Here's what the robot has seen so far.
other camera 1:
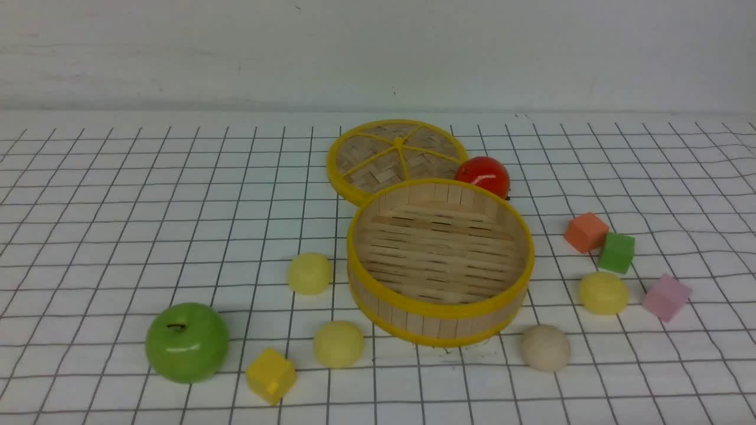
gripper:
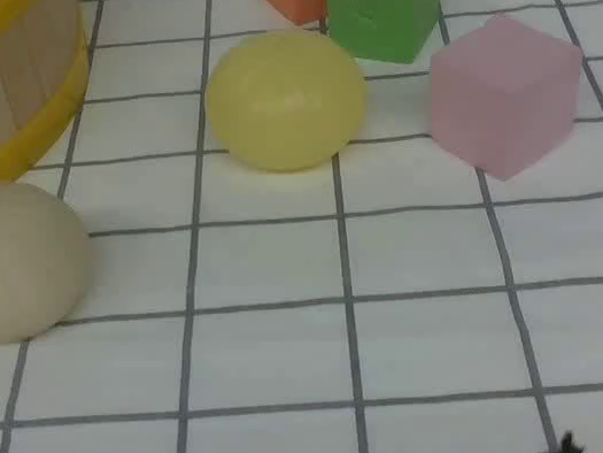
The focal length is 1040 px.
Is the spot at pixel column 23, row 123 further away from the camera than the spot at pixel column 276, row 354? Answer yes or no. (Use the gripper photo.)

yes

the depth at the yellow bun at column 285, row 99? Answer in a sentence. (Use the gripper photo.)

From where the picture was taken, the yellow bun at column 285, row 99 is about 35.2 centimetres away.

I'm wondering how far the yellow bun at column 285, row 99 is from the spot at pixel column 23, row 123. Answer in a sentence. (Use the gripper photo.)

A string stretched from the spot at pixel column 23, row 123 to the yellow bun at column 285, row 99 would measure 9.5 centimetres.

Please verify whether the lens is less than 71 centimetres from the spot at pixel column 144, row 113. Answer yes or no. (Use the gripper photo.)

yes

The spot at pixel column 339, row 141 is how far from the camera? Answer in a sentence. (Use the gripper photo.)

From where the picture was taken, the spot at pixel column 339, row 141 is about 36.2 centimetres away.

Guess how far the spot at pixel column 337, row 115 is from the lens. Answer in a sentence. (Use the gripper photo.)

The estimated depth of the spot at pixel column 337, row 115 from the camera is 35.7 centimetres.

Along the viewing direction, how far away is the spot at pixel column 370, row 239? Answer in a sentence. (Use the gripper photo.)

The spot at pixel column 370, row 239 appears at a camera distance of 33.5 centimetres.

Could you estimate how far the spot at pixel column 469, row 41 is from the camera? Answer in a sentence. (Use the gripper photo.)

In camera coordinates, the spot at pixel column 469, row 41 has a depth of 35.5 centimetres.

